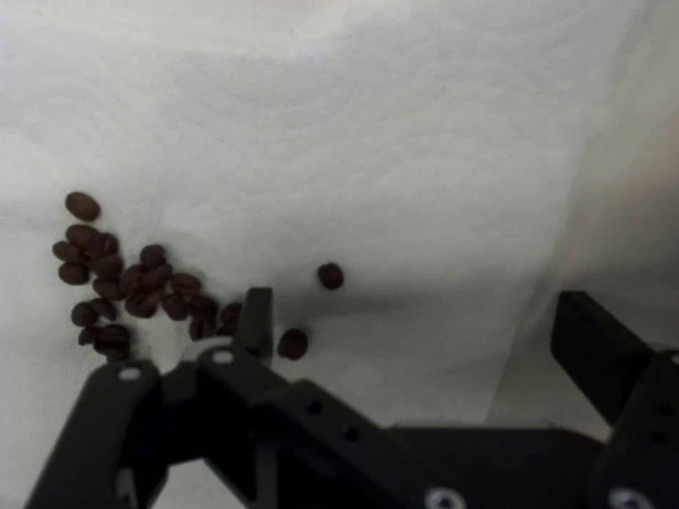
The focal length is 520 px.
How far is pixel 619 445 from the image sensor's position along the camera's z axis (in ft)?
0.273

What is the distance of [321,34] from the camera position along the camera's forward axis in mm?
132

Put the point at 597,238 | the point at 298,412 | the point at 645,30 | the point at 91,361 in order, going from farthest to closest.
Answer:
the point at 91,361
the point at 597,238
the point at 645,30
the point at 298,412

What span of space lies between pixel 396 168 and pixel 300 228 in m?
0.033

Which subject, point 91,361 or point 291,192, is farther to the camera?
point 91,361

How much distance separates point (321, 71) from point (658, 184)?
0.095 metres

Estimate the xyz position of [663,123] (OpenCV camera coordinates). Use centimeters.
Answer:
(8.2, -3.3, 13.6)

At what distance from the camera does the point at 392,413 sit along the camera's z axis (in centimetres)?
18.0

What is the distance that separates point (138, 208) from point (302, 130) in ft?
0.182

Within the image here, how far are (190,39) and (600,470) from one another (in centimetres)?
12.9

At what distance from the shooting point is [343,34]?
13.1 cm

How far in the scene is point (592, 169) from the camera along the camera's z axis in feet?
0.467

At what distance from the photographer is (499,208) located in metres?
0.148

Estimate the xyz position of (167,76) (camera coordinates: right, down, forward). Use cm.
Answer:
(-4.6, -4.8, 13.7)

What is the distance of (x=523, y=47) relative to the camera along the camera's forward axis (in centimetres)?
13.0

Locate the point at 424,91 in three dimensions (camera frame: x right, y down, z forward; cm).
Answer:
(2.2, -4.2, 13.6)

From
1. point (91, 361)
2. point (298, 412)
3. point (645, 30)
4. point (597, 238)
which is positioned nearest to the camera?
point (298, 412)

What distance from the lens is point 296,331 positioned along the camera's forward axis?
167 millimetres

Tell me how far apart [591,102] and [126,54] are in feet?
0.398

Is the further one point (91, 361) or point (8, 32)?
point (91, 361)

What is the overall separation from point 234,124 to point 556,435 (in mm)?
107

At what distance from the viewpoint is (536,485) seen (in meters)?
0.084

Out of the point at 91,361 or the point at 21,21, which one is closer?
the point at 21,21
